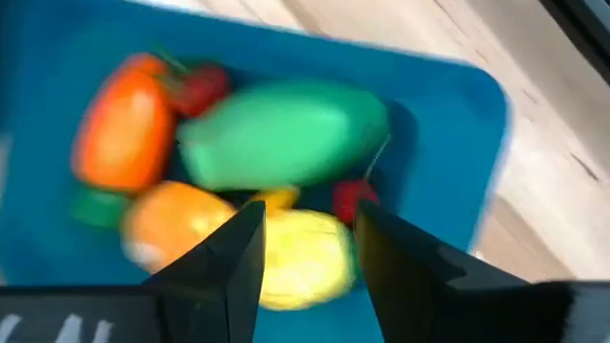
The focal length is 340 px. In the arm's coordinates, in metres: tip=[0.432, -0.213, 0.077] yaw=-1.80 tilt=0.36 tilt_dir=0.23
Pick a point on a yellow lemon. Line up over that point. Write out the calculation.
Yellow lemon: at (300, 261)
Where the gripper would land: (324, 188)
Offset right in the image ≈ -0.008 m
Offset up in the image ≈ -0.028 m
Image right, in the arm's axes = (cos(yaw), sin(yaw)) = (cos(-1.80), sin(-1.80)) = (-0.227, -0.974)
Image up, in the arm's axes = (-sin(yaw), cos(yaw)) = (0.974, -0.227)
Move = offset right · image right + offset up · image up = -0.008 · (-0.227, -0.974) + (-0.028) · (0.974, -0.227) = (-0.025, 0.014) m
Goal = tip + move = (0.432, -0.213) + (-0.025, 0.014) = (0.407, -0.199) m
Length of the move = √((-0.025)² + 0.014²) = 0.029 m
Already lined up (within 0.02 m)? 0.029 ≥ 0.02, so no
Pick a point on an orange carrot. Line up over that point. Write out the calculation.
Orange carrot: at (126, 129)
Where the gripper would land: (324, 188)
Offset right in the image ≈ -0.094 m
Offset up in the image ≈ 0.029 m
Image right, in the arm's axes = (cos(yaw), sin(yaw)) = (cos(-1.80), sin(-1.80)) = (-0.227, -0.974)
Image up, in the arm's axes = (-sin(yaw), cos(yaw)) = (0.974, -0.227)
Move = offset right · image right + offset up · image up = -0.094 · (-0.227, -0.974) + 0.029 · (0.974, -0.227) = (0.050, 0.085) m
Goal = tip + move = (0.432, -0.213) + (0.050, 0.085) = (0.482, -0.128) m
Length of the move = √(0.050² + 0.085²) = 0.099 m
Already lined up (within 0.02 m)? 0.099 ≥ 0.02, so no
